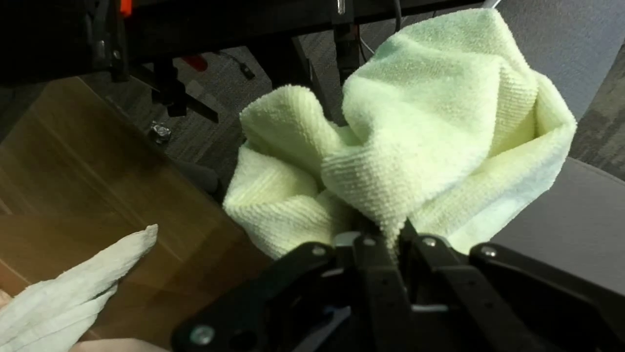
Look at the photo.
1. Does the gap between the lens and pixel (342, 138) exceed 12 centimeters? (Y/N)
Y.
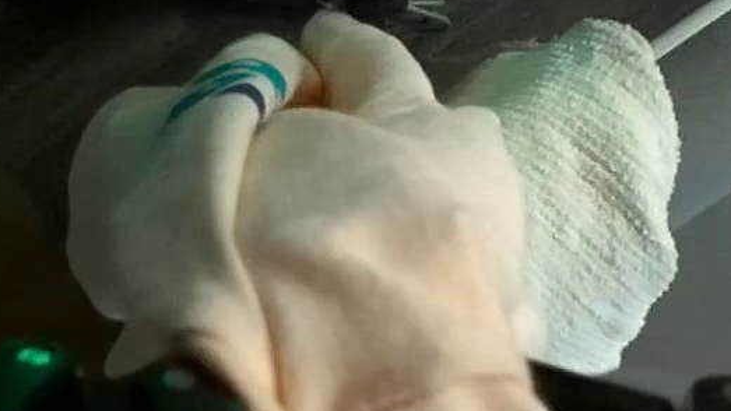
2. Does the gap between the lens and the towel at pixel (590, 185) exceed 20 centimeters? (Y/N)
Y.
